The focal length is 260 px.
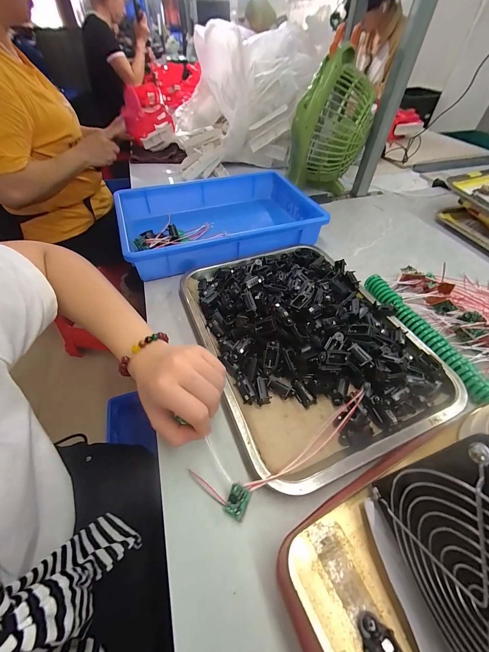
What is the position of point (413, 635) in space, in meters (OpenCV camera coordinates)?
(0.097, 0.178, 0.152)

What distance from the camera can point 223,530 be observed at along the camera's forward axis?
0.761 ft

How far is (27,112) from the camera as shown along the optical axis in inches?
22.87

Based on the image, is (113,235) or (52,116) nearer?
(52,116)

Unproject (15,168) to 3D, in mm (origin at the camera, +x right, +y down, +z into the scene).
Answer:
(-491, -339, 565)

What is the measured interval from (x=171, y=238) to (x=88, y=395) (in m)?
1.07

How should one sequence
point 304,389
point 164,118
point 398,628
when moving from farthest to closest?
point 164,118, point 304,389, point 398,628

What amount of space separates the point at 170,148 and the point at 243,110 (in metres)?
0.28

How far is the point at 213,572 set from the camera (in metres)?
0.21

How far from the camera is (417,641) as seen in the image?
0.15 m

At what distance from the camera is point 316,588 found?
0.532 ft

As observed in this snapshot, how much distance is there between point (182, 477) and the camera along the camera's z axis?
25.7 cm

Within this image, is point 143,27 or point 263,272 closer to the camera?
point 263,272

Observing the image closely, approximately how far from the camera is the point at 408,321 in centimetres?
36.7

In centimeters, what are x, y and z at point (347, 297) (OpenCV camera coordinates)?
(14.3, -4.0, 36.5)

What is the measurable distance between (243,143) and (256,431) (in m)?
0.78

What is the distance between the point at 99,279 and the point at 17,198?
481 millimetres

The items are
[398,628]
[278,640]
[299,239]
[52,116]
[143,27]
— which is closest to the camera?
[398,628]

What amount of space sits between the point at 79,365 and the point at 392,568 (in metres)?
1.39

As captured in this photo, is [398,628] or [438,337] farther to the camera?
[438,337]

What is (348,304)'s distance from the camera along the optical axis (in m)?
0.36

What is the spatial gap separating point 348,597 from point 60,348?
1419 millimetres

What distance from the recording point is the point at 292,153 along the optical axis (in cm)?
60.2
